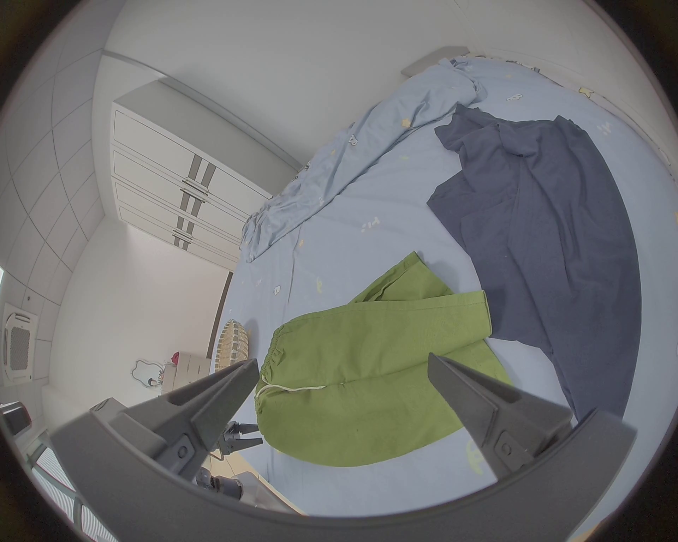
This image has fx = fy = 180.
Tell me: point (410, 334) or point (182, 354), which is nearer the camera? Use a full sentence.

Between point (410, 334) and point (182, 354), the one that comes first in depth is point (410, 334).

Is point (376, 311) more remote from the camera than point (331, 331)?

no

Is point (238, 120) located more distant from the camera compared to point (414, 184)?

yes

